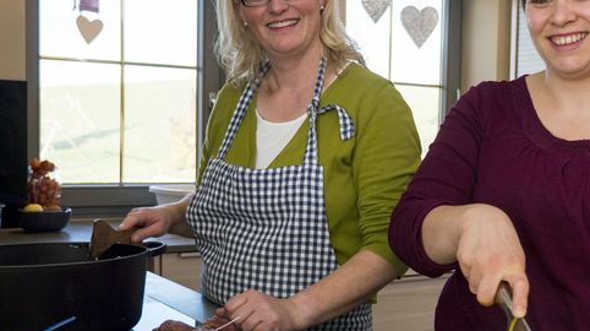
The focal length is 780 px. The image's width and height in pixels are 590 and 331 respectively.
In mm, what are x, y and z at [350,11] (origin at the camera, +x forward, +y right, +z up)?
(3716, 266, 735)

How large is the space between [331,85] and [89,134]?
77.5 inches

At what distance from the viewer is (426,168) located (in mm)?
1226

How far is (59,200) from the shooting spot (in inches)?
113

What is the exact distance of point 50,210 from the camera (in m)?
2.55

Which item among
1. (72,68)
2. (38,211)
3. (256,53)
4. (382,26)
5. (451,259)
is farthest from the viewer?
(382,26)

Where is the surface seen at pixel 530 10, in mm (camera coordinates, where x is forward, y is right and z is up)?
(1174, 361, 238)

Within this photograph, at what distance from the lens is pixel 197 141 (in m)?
3.42

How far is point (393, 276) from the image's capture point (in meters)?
1.30

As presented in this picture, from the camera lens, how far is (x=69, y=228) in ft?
8.64

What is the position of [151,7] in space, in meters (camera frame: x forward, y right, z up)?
(3.31, -0.60, 0.66)

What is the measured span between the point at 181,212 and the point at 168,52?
1.89m

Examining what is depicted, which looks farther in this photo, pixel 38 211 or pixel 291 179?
pixel 38 211

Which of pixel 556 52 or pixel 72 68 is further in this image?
pixel 72 68

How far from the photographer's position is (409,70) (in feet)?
12.9

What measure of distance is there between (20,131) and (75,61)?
1.94 feet

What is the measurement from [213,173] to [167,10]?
1.99 meters

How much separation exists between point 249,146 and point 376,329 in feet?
6.24

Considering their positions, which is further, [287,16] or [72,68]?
[72,68]

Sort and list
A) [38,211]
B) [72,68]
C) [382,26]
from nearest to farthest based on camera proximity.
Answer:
[38,211] < [72,68] < [382,26]

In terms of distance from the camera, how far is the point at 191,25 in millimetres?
3406

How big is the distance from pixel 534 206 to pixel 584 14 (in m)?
0.29

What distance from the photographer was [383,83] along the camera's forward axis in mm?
1437
